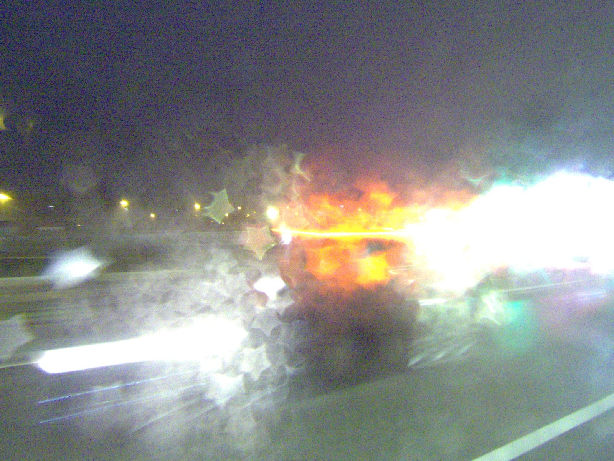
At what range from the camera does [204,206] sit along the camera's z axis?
15.0 m

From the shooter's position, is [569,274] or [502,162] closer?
[569,274]

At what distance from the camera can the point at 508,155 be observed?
14.5 metres

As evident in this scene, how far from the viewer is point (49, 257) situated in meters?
8.63

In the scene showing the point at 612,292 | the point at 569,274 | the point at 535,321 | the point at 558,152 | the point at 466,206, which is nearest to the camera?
the point at 535,321

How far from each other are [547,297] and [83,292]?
9.58 m

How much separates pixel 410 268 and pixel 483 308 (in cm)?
132

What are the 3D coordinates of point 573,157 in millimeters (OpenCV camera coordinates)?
(9633, -2533, 14044)

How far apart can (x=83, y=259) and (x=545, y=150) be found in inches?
608

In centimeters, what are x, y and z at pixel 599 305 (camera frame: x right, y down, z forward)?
(620, 153, 821)

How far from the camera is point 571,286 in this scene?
10.8 metres

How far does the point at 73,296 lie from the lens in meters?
4.88

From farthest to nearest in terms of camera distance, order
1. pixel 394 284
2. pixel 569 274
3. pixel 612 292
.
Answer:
pixel 569 274 → pixel 612 292 → pixel 394 284

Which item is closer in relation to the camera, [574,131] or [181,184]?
[181,184]

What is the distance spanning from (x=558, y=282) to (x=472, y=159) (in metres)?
5.80

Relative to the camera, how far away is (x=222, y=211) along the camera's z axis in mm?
15850

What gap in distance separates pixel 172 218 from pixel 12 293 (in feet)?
24.7

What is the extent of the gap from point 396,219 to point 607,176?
2499 centimetres

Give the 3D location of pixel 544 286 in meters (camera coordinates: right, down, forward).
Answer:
(6.72, 1.52, 10.92)

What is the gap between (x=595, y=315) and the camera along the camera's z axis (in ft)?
23.8

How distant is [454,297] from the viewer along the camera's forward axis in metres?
4.20

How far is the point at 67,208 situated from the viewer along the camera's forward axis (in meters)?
10.9

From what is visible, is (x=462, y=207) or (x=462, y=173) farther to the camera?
(x=462, y=207)
